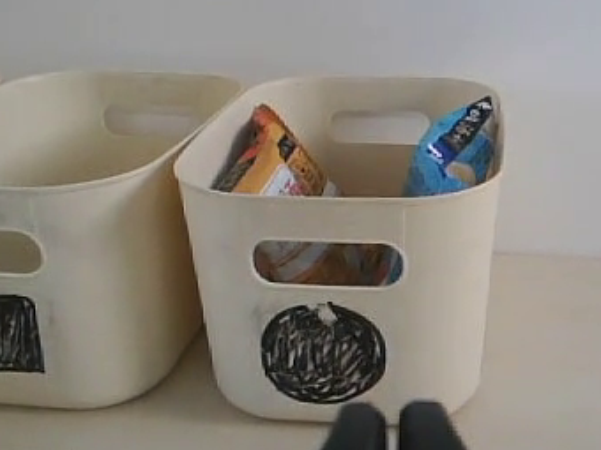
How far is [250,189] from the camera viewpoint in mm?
505

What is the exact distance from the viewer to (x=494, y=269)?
663mm

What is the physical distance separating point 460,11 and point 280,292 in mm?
278

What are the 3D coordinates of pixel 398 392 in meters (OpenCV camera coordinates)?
(0.053, 0.091, 0.468)

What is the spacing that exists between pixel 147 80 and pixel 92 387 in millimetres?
267

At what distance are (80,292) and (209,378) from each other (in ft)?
0.343

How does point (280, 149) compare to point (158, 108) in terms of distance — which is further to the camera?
point (158, 108)

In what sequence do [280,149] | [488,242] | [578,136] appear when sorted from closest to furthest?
[488,242] < [280,149] < [578,136]

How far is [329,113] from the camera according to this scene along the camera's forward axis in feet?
2.161

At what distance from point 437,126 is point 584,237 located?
20.2cm

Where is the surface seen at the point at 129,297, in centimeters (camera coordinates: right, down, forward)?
(-9.4, 4.0, 50.0)

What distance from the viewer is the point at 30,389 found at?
0.521 meters

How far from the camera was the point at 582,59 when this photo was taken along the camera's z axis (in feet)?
1.990

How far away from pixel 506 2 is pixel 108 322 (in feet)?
1.129

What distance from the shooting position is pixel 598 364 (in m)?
0.527

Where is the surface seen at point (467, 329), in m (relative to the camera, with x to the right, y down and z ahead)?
(0.090, 0.057, 0.466)

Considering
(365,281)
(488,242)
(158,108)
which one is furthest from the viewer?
(158,108)

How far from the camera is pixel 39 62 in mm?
724

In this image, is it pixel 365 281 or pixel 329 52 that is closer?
pixel 365 281

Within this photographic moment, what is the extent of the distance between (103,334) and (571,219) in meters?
0.362

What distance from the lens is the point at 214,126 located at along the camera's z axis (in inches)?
21.69

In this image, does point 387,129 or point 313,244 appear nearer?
point 313,244

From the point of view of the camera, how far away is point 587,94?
0.616 m
